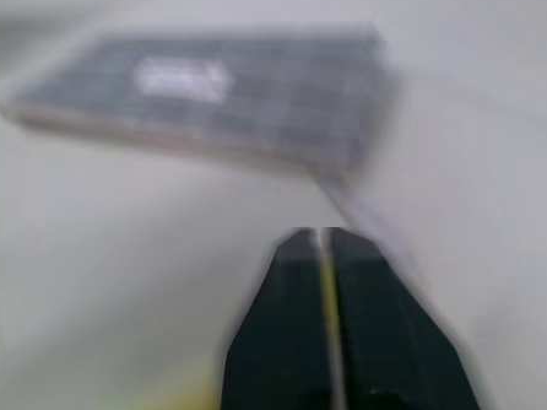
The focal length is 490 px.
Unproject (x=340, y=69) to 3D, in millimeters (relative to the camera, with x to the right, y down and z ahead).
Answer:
(40, -81, 292)

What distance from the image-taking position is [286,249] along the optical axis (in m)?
0.080

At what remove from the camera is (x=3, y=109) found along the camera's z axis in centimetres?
31.9

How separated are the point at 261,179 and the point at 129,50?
0.168m

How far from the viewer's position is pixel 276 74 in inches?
11.48

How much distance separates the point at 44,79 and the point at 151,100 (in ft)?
0.312

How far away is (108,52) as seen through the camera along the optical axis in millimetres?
351

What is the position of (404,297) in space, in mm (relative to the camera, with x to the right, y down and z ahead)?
(19, 13, 69)

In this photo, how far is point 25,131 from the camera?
0.971 ft

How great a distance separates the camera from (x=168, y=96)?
28.9 centimetres

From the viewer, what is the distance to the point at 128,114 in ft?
0.918

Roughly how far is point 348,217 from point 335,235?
14.3cm

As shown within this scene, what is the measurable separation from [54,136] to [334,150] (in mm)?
167

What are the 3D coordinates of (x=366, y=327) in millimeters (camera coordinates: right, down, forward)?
(13, 17, 65)

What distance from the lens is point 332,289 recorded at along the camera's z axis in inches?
2.93

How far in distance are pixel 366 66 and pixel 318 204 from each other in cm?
11.7

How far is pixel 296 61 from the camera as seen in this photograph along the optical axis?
0.978ft
